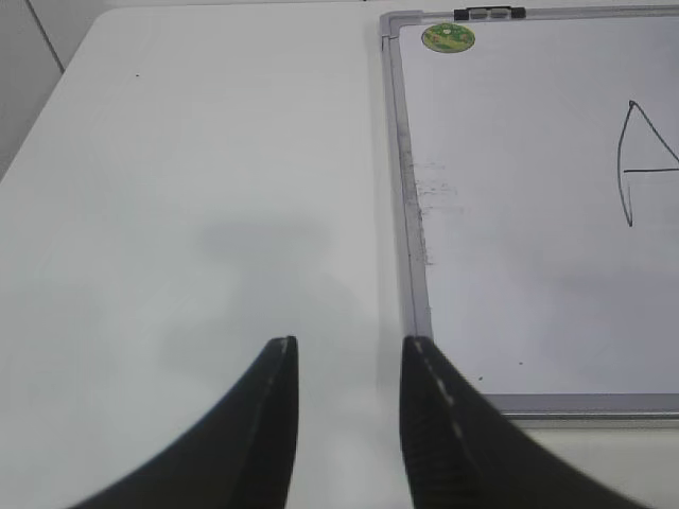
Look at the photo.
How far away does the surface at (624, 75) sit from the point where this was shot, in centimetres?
50.6 centimetres
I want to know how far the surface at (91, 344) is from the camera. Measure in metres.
0.352 metres
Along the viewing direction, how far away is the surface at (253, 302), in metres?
0.367 metres
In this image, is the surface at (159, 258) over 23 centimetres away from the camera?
yes
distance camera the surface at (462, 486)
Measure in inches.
2.7 inches
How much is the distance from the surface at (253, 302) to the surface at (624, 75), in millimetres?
414 millimetres
